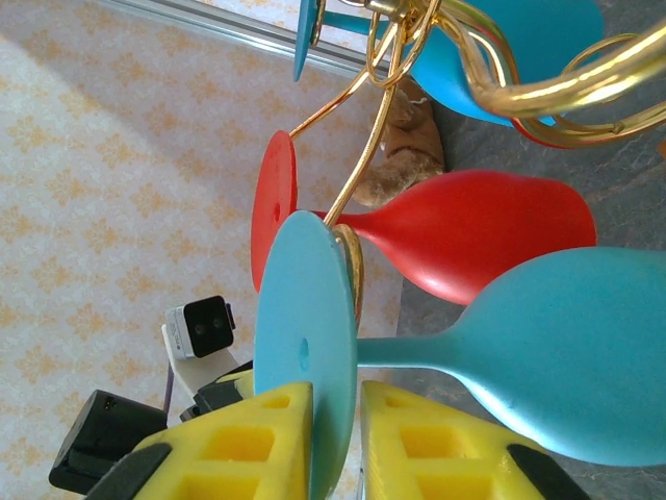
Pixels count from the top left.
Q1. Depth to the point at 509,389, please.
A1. 120 mm.

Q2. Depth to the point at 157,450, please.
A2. 62 mm.

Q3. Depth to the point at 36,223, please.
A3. 641 mm.

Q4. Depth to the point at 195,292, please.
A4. 718 mm.

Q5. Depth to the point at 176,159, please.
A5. 709 mm.

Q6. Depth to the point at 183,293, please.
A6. 712 mm.

